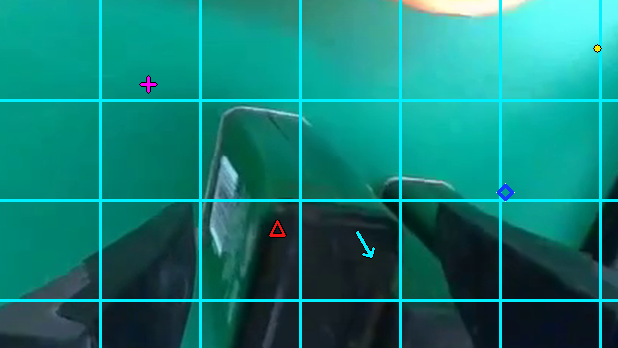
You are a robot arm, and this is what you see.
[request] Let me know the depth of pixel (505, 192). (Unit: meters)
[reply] About 0.214 m.
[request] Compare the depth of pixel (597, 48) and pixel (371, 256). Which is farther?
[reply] Pixel (597, 48).
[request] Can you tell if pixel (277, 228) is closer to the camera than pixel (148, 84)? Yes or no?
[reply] Yes.
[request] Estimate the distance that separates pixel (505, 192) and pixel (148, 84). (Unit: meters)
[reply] About 0.154 m.
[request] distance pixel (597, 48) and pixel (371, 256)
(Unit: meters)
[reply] About 0.154 m.
